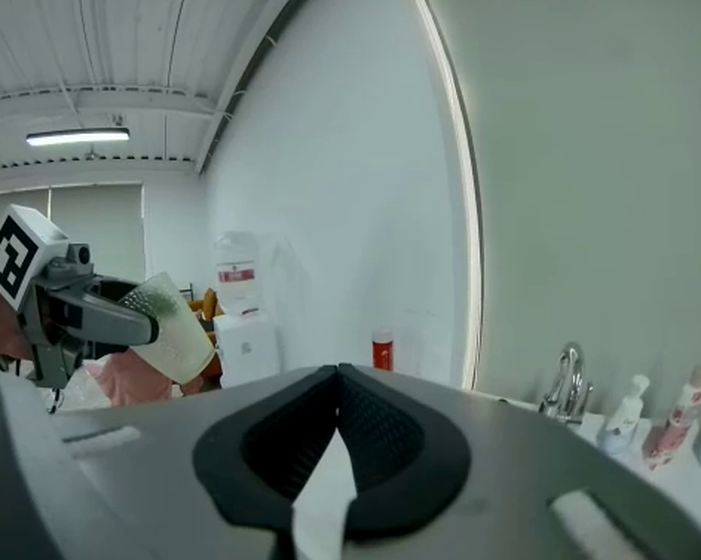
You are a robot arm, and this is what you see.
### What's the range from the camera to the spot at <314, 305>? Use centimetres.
It's about 102.8 centimetres away.

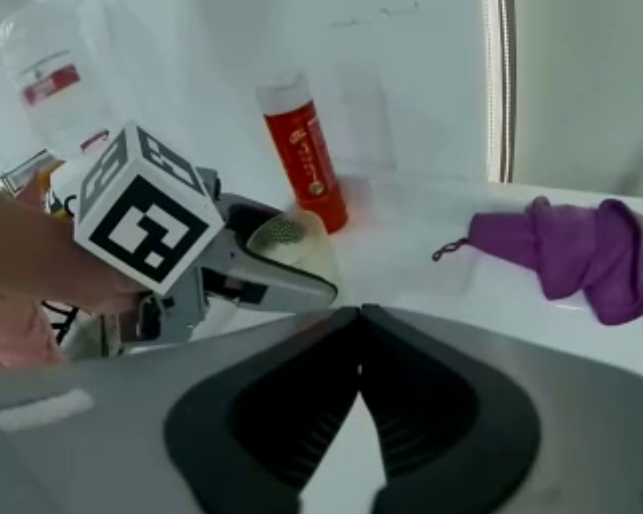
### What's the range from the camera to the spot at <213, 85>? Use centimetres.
It's about 50.5 centimetres away.

